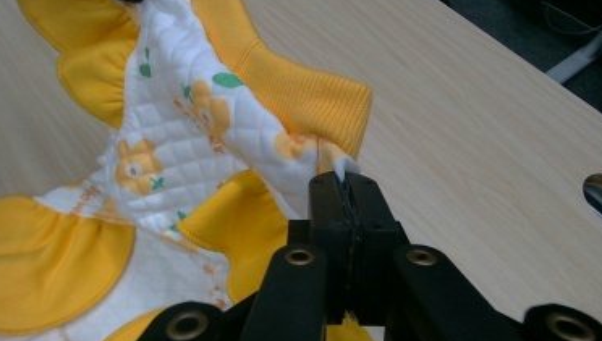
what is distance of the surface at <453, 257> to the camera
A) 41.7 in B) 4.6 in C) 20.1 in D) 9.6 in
D) 9.6 in

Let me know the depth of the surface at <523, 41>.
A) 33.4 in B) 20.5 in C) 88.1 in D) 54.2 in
D) 54.2 in

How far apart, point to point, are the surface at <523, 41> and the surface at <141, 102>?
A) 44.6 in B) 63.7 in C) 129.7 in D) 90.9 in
B) 63.7 in

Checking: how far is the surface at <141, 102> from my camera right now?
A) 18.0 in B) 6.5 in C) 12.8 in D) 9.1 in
B) 6.5 in

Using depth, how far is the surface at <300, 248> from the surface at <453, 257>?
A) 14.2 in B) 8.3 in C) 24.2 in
B) 8.3 in

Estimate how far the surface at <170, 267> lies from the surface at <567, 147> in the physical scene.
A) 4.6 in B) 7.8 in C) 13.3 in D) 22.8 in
C) 13.3 in

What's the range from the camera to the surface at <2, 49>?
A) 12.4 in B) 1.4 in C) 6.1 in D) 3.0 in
A) 12.4 in

